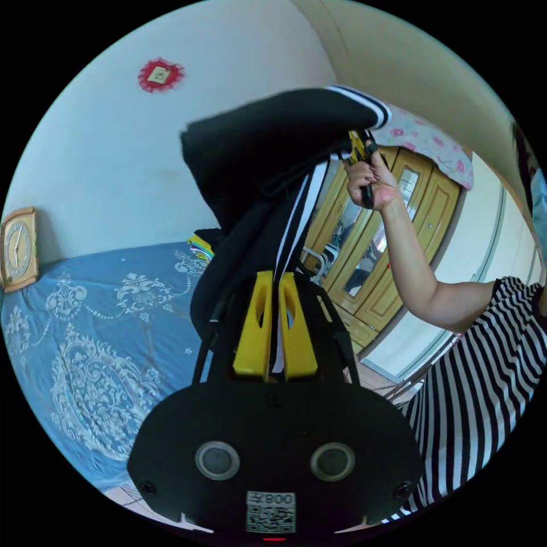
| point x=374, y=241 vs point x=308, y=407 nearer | Point x=308, y=407 |
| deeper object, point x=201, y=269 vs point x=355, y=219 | Point x=355, y=219 |
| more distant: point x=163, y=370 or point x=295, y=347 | Point x=163, y=370 |
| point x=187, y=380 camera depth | 41.4 cm |
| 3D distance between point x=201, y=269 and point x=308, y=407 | 109.3 cm |
